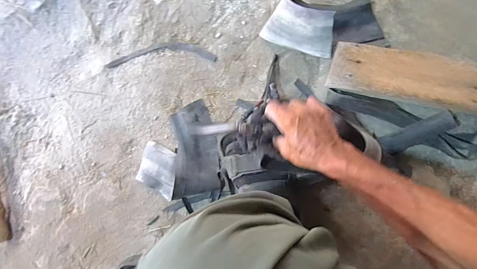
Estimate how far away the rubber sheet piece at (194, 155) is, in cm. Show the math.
Opposite edges: (194, 101), (196, 194)
Actual span ≈ 20.2 cm
Span in pixels = √((196 − 194)² + (194 − 101)²) = 93 px
Focal length ≈ 280 px
Distance = focal length × actual span ÷ span in pixels = 280 × 20.2 ÷ 93 = 60.8 cm
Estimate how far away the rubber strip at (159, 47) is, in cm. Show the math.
Opposite edges: (105, 65), (217, 58)
Actual span ≈ 26.3 cm
Span in pixels = √((217 − 105)² + (65 − 58)²) = 112 px
Distance = focal length × actual span ÷ span in pixels = 280 × 26.3 ÷ 112 = 65.8 cm
